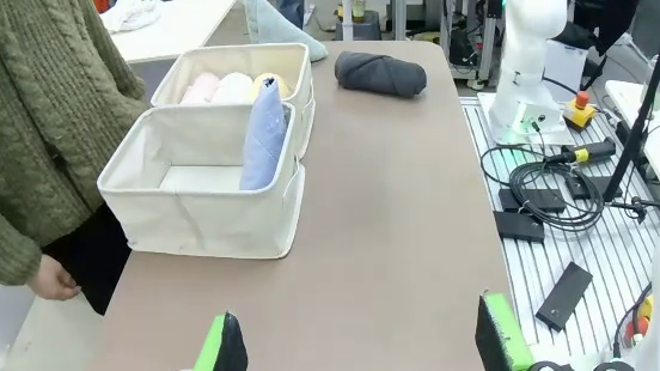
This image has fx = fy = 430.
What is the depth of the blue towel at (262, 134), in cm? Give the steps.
Real span ≈ 5.8 cm
Endpoints: (246, 131), (284, 139)
Span in the image = √((284 - 246)² + (139 - 131)²) = 39 px
Distance from the camera = focal length × real span / span in the image = 430 × 5.8 / 39 = 63.9 cm
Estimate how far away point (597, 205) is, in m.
0.823
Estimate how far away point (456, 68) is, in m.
2.765
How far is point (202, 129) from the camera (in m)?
0.759
